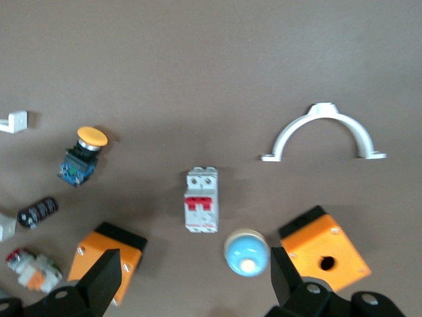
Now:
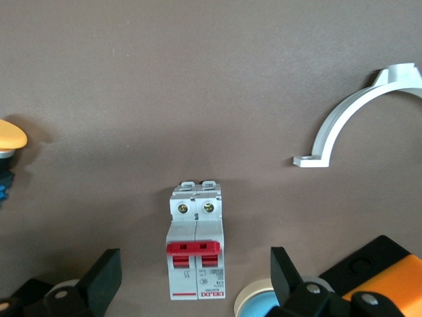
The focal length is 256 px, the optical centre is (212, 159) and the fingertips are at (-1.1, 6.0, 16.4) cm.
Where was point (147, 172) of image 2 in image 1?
[174, 160]
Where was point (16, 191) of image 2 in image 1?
[98, 169]
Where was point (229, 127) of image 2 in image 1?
[223, 135]
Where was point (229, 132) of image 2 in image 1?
[223, 138]
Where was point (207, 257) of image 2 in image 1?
[205, 206]
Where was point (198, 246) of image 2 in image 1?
[200, 199]
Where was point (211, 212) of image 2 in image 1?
[209, 184]
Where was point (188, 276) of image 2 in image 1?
[195, 215]
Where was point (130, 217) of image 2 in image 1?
[163, 187]
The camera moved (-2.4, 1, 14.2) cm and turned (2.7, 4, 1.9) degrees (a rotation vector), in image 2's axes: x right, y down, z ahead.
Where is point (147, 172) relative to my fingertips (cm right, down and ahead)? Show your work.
In image 1: (174, 160)
Lens distortion: small
With the camera's turn undone = (174, 160) rotated by (-2.7, -4, -1.9) degrees = (156, 174)
Shift in x = 156 - 147 = 9 px, too small to triangulate
Estimated depth ≈ 21.2 cm
Right of the camera = (x - centre x) · depth / focal length = (147 - 212) · 21.2 / 256 = -5.4 cm
Down from the camera = (y - centre y) · depth / focal length = (172 - 159) · 21.2 / 256 = 1.1 cm
Offset = (right, down, depth) - fingertips = (-5.4, 1.1, 21.2) - (-1.1, 6.0, 16.4) = (-4.3, -4.9, 4.8) cm
Is that point where the fingertips would close? no
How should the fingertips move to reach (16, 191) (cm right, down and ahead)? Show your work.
In image 1: (98, 169)
Lens distortion: small
With the camera's turn undone = (98, 169) rotated by (-2.7, -4, -1.9) degrees = (76, 186)
Shift in x = 76 - 16 = 60 px
Pixels from centre = 76 - 212 = -136 px
Depth = (focal length · move right - pixels from centre · move ahead) / shift = (256 · (-2.4) - (-136) · 14.2) / 60 = (-614.4 - (-1931.2)) / 60 = 1316.8 / 60 = 21.9 cm
Right of the camera ≈ -16.9 cm
Down from the camera ≈ 2.8 cm
Offset = (right, down, depth) - fingertips = (-16.9, 2.8, 21.9) - (-1.1, 6.0, 16.4) = (-15.8, -3.2, 5.5) cm
Is that point where the fingertips would close? no
